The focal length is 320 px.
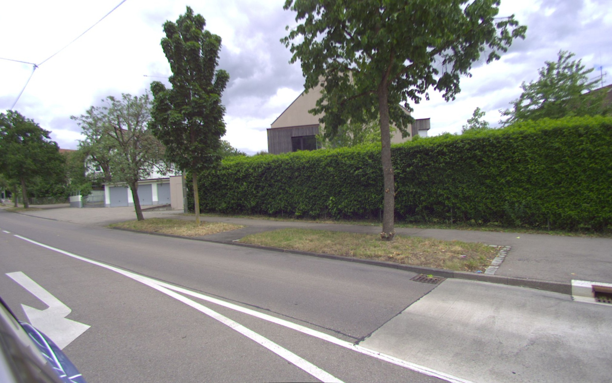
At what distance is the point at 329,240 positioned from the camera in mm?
8655

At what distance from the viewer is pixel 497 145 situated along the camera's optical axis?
944 centimetres

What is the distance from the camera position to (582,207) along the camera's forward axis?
8299mm

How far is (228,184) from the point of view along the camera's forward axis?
1726 cm

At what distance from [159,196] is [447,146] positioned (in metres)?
29.6

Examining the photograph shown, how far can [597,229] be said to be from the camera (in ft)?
27.5

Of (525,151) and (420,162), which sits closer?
(525,151)

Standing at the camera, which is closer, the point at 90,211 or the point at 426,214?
the point at 426,214

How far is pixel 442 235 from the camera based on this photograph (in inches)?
348

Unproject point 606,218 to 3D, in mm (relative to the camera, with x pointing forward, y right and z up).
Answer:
(7988, 7664, -679)

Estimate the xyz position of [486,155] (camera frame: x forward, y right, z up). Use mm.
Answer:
(9574, 5575, 1022)

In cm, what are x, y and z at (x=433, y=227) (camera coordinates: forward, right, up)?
(1033, 429, -117)

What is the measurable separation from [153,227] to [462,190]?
472 inches

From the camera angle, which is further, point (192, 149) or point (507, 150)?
point (192, 149)

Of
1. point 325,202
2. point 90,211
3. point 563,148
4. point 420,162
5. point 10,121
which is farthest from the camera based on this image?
point 10,121

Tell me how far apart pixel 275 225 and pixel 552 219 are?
8.91 meters

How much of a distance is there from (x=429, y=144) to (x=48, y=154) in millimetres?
40731

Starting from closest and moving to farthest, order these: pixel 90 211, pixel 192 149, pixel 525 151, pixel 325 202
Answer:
pixel 525 151
pixel 192 149
pixel 325 202
pixel 90 211

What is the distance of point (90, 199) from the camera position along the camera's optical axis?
39405 mm

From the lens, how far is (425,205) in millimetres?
10809

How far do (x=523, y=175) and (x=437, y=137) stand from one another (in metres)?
2.84

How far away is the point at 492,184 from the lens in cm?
955

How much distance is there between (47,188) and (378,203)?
61.1m
